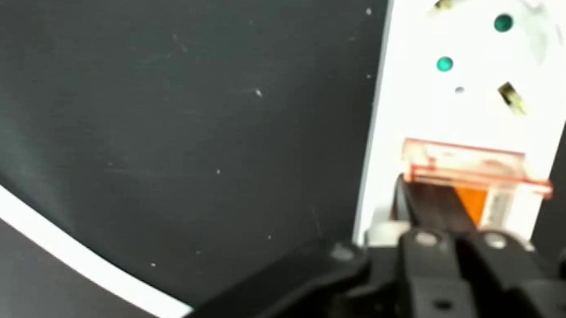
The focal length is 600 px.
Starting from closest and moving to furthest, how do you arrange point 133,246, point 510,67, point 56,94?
point 510,67 → point 56,94 → point 133,246

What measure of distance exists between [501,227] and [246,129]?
0.090m

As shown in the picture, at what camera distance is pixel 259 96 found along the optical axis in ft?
0.669

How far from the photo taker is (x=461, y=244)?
13.0 cm

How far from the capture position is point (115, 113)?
215 millimetres

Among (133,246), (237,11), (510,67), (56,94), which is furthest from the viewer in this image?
(133,246)

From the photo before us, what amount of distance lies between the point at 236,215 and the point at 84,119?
0.210ft

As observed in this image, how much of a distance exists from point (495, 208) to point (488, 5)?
0.187ft

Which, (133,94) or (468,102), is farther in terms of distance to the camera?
(133,94)

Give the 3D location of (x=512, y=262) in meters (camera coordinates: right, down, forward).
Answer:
(0.045, 0.020, 0.117)

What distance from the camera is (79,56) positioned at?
208 mm

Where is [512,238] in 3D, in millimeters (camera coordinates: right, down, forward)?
(49, 17, 127)

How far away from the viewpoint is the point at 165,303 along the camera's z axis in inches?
9.52

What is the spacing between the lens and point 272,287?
0.360 ft

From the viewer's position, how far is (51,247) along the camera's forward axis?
235 mm

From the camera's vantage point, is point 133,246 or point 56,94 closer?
point 56,94

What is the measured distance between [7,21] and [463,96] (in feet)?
0.494

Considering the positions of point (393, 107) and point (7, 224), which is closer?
point (393, 107)

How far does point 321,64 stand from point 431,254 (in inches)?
3.62

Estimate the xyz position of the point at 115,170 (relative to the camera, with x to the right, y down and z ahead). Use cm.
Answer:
(-6.1, 0.4, 22.5)

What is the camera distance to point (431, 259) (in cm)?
11.9

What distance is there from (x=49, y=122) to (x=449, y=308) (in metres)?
0.170

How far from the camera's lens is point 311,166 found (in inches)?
8.35
